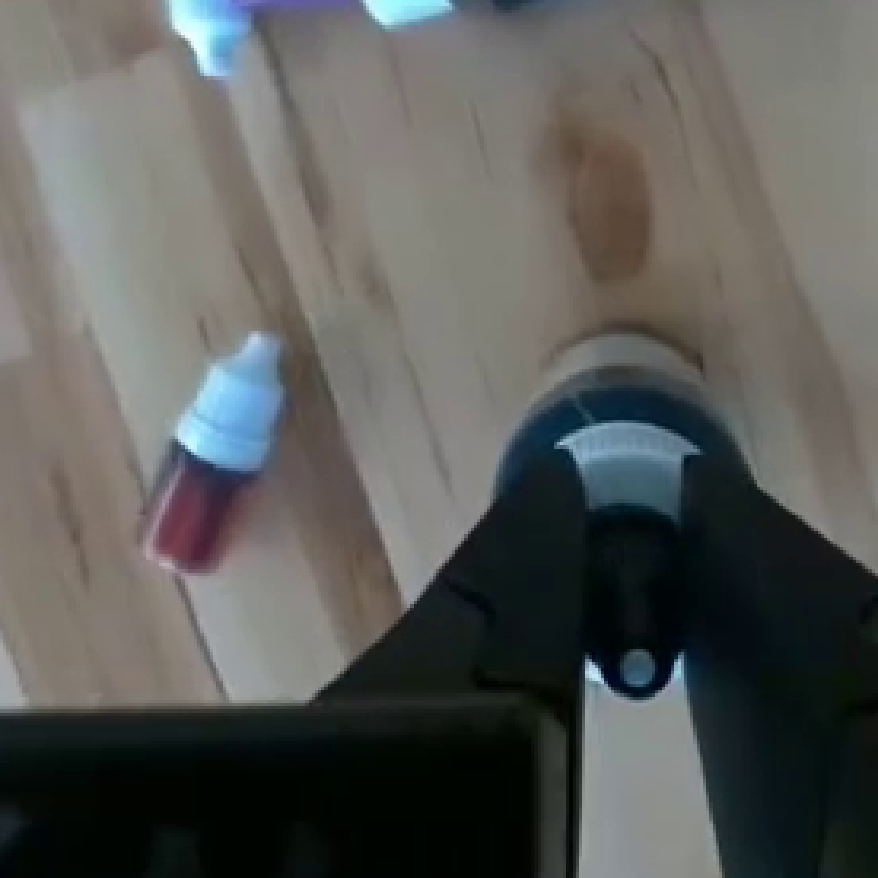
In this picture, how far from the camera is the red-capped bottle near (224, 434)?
The red-capped bottle near (224, 434) sits about 19.5 cm away.

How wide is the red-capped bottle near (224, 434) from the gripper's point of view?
Close to 1.7 cm.

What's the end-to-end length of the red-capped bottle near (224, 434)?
I make the red-capped bottle near (224, 434) about 4.9 cm.

